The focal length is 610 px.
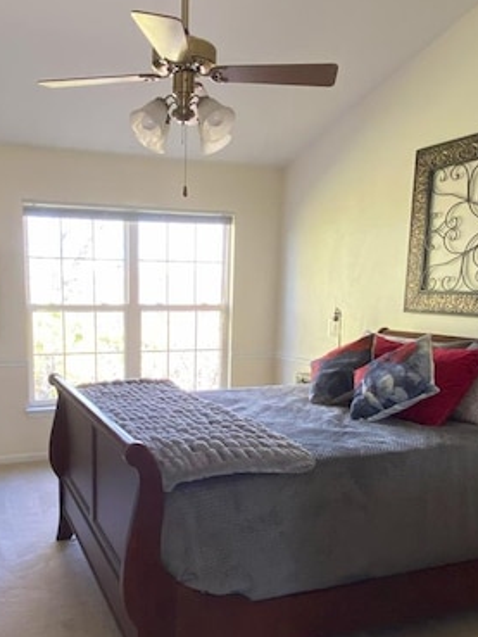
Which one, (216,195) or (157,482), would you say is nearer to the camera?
(157,482)

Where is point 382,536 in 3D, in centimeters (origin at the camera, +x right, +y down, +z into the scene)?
(50, 80, 218)

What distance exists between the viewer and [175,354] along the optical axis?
207 inches

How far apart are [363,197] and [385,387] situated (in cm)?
195

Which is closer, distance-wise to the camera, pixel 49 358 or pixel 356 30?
pixel 356 30

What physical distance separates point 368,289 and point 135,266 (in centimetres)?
186

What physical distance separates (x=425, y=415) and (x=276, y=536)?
1.16m

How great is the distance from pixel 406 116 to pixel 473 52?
0.53 metres

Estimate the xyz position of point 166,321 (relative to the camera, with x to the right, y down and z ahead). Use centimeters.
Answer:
(-65, 7, 519)

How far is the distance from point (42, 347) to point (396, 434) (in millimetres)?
3097

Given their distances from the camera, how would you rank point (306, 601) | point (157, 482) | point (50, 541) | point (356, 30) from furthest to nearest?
1. point (356, 30)
2. point (50, 541)
3. point (306, 601)
4. point (157, 482)

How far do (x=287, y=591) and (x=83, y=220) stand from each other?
358 centimetres

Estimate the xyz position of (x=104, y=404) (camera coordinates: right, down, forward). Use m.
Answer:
(-0.61, 0.40, 2.64)

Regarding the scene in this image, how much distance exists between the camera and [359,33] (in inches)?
148

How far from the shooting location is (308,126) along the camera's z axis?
4.78 meters

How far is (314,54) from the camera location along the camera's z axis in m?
3.84

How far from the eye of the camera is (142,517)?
176cm

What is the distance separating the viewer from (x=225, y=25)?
346 centimetres

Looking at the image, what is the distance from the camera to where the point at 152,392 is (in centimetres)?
300

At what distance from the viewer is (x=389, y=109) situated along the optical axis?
14.0 ft

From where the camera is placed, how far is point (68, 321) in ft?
15.8

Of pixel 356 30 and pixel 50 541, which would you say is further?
pixel 356 30

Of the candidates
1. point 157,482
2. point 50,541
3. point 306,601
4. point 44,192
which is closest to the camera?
point 157,482
